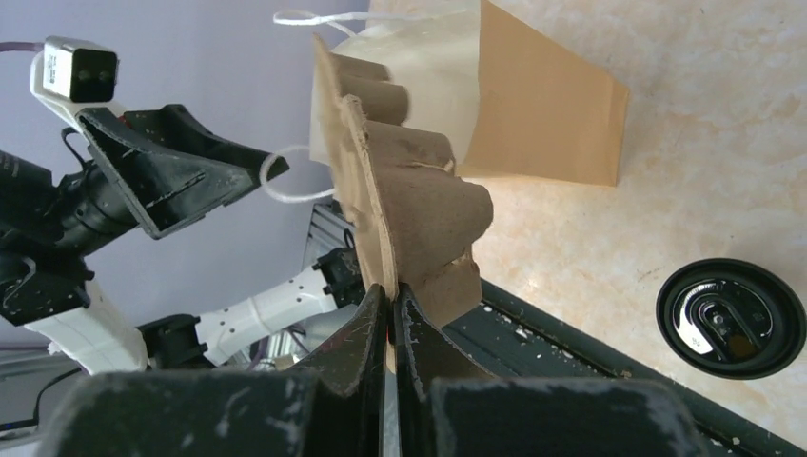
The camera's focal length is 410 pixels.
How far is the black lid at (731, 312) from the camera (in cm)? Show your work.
True size ≈ 8.8 cm
Endpoints: (731, 259), (731, 379)
Size in pixels = 379 - 259 = 120 px
Distance = focal length * true size / size in pixels = 410 * 8.8 / 120 = 30.1 cm
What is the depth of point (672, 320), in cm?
32.0
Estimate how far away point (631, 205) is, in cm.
45.4
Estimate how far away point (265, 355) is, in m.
0.97
